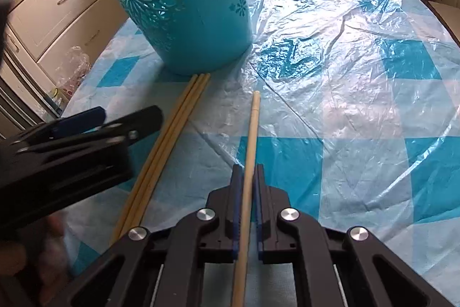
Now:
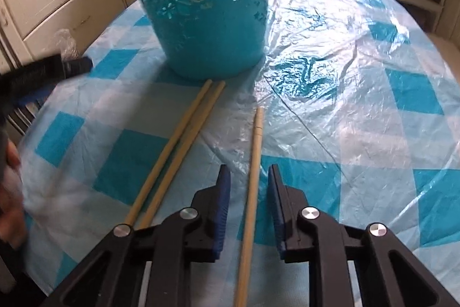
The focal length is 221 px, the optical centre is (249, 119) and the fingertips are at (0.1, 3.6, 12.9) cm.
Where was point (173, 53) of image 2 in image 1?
[165, 54]
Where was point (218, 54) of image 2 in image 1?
[203, 49]
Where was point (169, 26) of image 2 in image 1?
[155, 31]
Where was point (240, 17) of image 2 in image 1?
[215, 12]
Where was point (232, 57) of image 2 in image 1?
[217, 49]
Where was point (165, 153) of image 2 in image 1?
[158, 143]
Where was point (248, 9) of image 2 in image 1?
[222, 3]
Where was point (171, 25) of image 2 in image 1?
[156, 30]
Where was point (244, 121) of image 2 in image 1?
[230, 107]
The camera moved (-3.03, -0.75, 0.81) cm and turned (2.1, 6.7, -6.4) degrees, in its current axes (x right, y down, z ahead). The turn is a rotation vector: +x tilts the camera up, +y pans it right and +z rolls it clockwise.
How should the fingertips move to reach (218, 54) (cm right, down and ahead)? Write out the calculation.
Same point in image 1: (203, 49)
Lens distortion: small
Corrected for the turn = (203, 49) rotated by (-2.1, -6.7, 6.4) degrees = (184, 50)
Disparity in x = 184 - 218 = -34 px
Pixels from centre = 184 - 249 = -65 px
Depth = (focal length · move right - pixels from centre · move ahead) / disparity = (221 · (-3.03) - (-65) · 0.81) / (-34) = (-669.63 - (-52.65)) / (-34) = -616.98 / (-34) = 18.1 cm
Right of the camera ≈ -2.7 cm
Down from the camera ≈ -5.5 cm
Offset = (right, down, depth) - fingertips = (-2.7, -5.5, 18.1) - (0.1, 3.6, 12.9) = (-2.8, -9.1, 5.2) cm
Between the fingers? no
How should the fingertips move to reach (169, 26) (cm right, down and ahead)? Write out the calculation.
Same point in image 1: (155, 31)
Lens distortion: too large to triangulate
Depth ≈ 15.0 cm
Right of the camera ≈ -6.1 cm
Down from the camera ≈ -7.0 cm
Offset = (right, down, depth) - fingertips = (-6.1, -7.0, 15.0) - (0.1, 3.6, 12.9) = (-6.2, -10.6, 2.1) cm
Between the fingers? no
